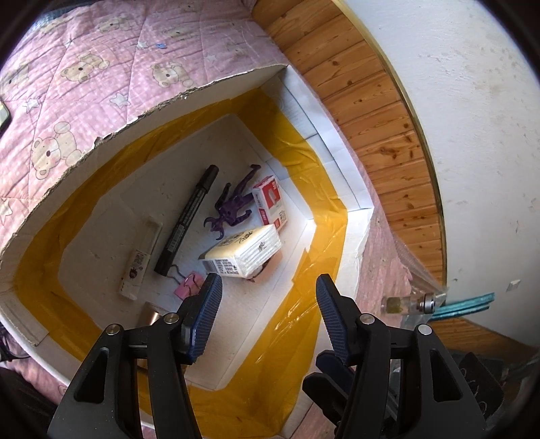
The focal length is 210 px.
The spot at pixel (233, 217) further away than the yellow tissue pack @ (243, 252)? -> Yes
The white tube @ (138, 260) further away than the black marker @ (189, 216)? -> No
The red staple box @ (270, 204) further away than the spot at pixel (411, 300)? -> No
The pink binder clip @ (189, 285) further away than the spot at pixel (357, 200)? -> No
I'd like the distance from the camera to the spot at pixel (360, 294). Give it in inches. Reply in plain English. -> The camera sees the spot at pixel (360, 294) at a depth of 18 in.
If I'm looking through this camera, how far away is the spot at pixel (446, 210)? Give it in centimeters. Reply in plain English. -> The estimated depth of the spot at pixel (446, 210) from the camera is 53 cm.
